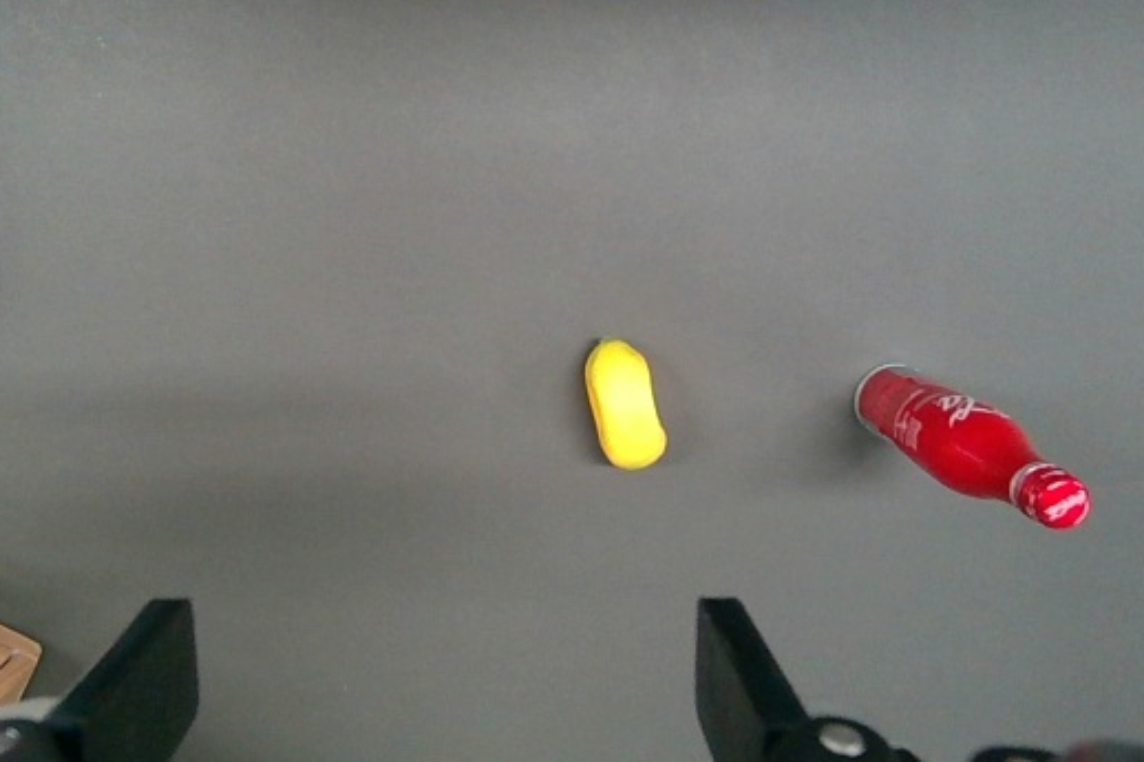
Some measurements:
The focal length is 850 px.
* **the bottle at <952, 434> grasp width:** 2.0 inches
